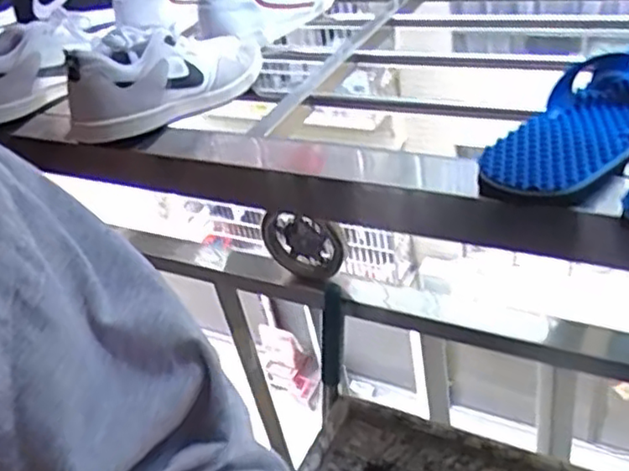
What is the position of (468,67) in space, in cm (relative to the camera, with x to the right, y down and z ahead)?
(18.4, -20.1, 79.5)

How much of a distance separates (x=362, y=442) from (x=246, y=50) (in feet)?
1.504

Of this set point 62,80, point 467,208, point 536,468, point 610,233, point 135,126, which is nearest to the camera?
point 610,233

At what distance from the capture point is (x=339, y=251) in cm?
65.3

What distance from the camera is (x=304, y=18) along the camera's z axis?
934 mm

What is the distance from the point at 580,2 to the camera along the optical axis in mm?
961

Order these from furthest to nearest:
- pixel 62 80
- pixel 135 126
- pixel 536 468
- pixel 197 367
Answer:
1. pixel 62 80
2. pixel 135 126
3. pixel 536 468
4. pixel 197 367

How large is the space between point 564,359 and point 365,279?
0.662 feet

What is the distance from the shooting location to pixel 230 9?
2.673ft

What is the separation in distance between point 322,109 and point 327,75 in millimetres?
117

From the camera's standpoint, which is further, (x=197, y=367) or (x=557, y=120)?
(x=557, y=120)

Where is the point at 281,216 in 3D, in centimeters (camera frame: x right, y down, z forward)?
(-3.3, -1.9, 65.8)

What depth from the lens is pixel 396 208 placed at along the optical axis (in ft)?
1.860

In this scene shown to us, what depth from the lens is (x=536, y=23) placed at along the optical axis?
0.820m

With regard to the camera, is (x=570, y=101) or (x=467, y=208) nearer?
(x=467, y=208)

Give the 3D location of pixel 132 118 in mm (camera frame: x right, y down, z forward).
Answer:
(-185, -119, 676)

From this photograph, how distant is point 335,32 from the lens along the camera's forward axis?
37.04 inches

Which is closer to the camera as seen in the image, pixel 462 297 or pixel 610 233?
pixel 610 233

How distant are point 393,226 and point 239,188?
15.4cm

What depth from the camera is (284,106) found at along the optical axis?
0.762m

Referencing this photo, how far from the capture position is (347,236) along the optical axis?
630mm

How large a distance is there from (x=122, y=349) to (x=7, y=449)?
56 mm

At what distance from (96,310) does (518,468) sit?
468 millimetres
